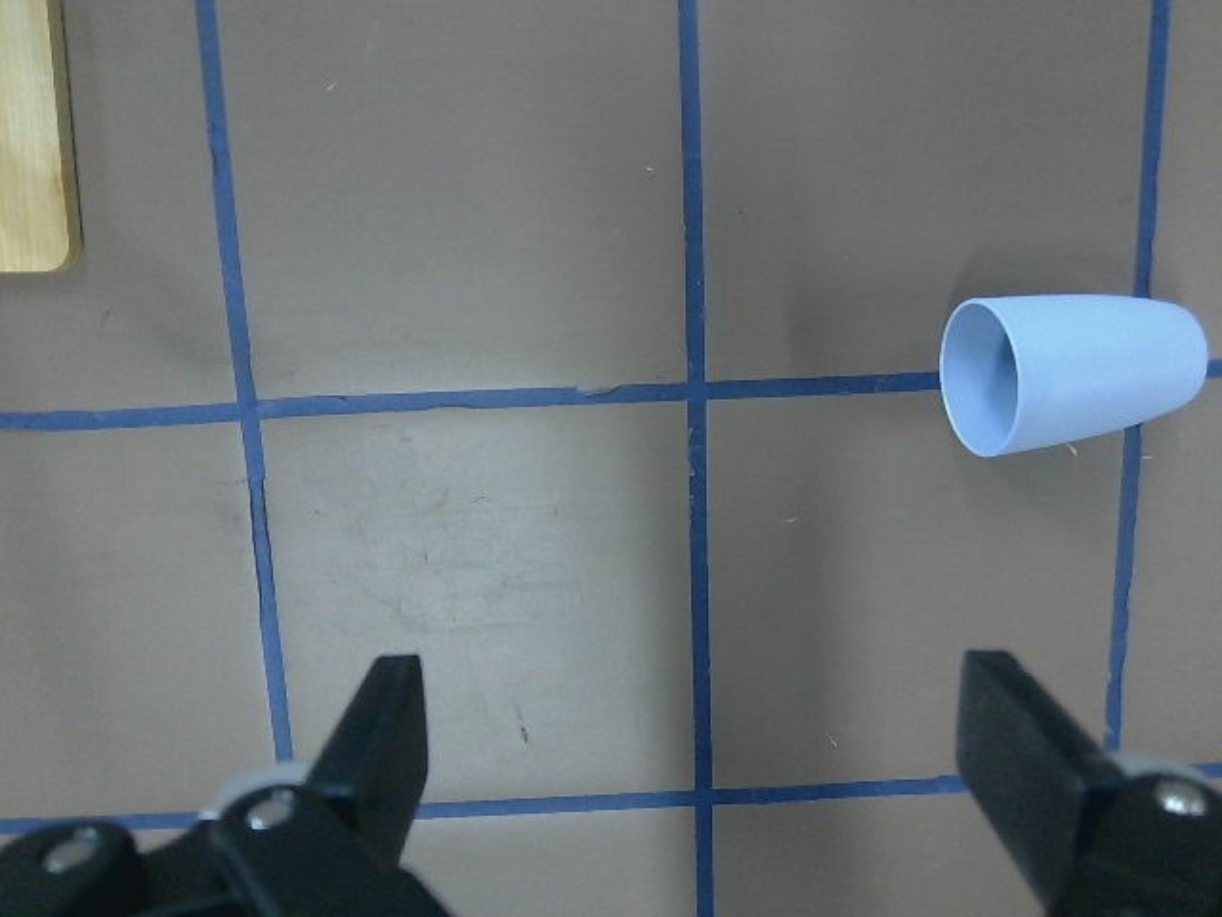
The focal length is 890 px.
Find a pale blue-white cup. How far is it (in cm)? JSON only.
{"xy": [1041, 371], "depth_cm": 40.5}
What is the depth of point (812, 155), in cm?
45.9
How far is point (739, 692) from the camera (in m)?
0.509
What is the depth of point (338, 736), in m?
0.117
